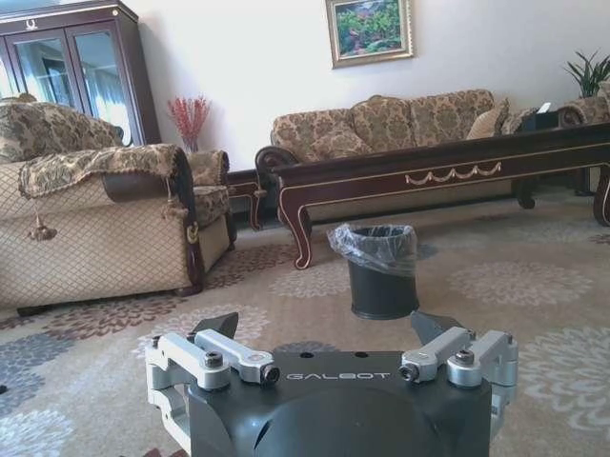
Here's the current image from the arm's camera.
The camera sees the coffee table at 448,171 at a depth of 5.8 feet.
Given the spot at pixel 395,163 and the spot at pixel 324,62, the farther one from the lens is the spot at pixel 324,62.
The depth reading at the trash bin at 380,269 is 3.8 feet.
